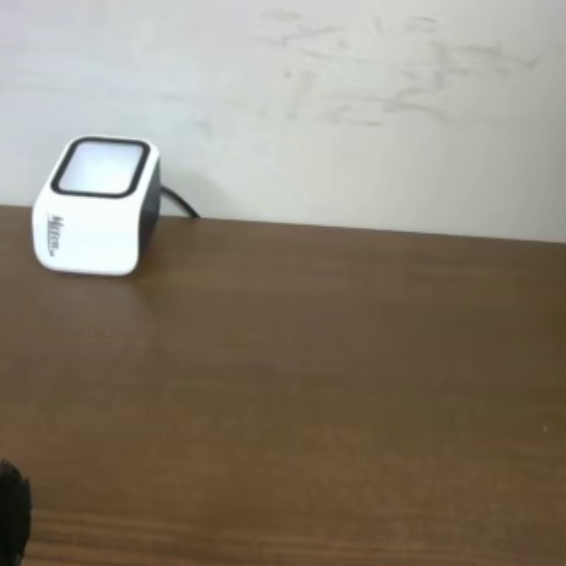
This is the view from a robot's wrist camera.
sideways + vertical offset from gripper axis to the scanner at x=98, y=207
17.1 cm to the left, then 6.7 cm down

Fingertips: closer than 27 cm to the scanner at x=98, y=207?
no

